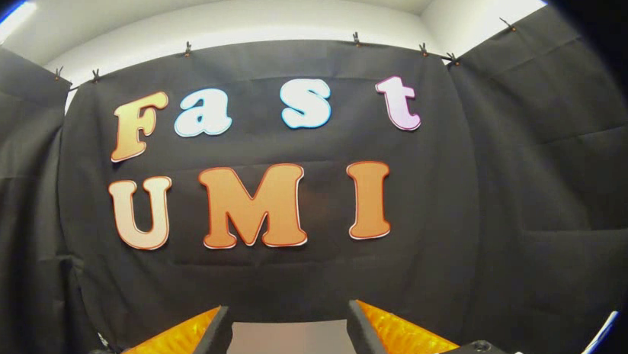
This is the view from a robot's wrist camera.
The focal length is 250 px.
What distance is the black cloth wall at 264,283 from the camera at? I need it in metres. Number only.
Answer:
0.783
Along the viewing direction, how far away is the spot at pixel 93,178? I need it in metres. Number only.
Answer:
0.740
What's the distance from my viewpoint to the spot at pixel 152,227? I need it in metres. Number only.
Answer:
0.748
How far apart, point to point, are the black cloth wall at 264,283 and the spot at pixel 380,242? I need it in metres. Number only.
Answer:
0.454
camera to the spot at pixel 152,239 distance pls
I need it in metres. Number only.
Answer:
0.741
